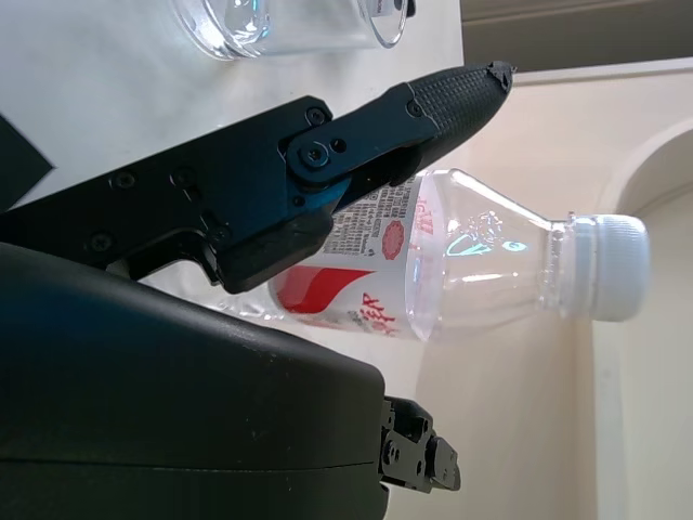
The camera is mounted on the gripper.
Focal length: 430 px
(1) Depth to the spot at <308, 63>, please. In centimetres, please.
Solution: 27 cm
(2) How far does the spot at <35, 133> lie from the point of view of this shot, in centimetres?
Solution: 13 cm
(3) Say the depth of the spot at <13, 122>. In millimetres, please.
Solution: 126 mm
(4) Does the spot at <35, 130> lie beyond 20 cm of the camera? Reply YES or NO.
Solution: NO
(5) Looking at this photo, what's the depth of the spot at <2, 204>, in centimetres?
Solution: 12 cm
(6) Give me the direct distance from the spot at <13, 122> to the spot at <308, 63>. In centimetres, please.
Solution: 18 cm
